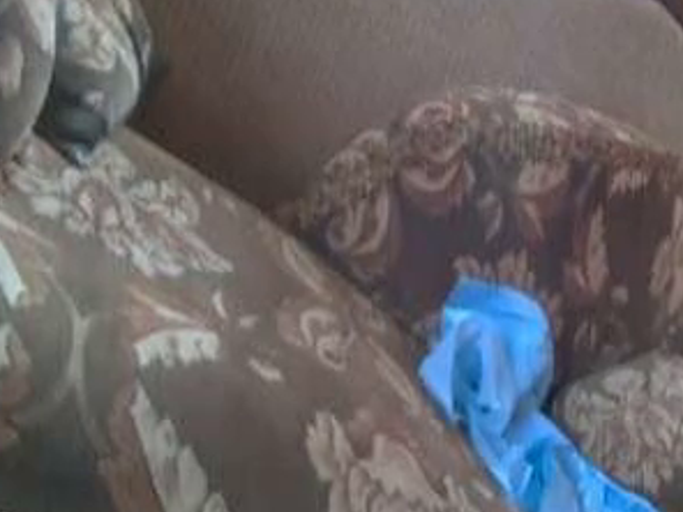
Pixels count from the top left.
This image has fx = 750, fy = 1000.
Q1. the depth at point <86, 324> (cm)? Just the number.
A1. 71

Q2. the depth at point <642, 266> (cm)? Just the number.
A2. 144

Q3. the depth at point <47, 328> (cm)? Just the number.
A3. 67

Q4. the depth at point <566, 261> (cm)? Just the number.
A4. 138

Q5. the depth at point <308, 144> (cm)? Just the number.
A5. 141

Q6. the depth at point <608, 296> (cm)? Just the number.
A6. 143

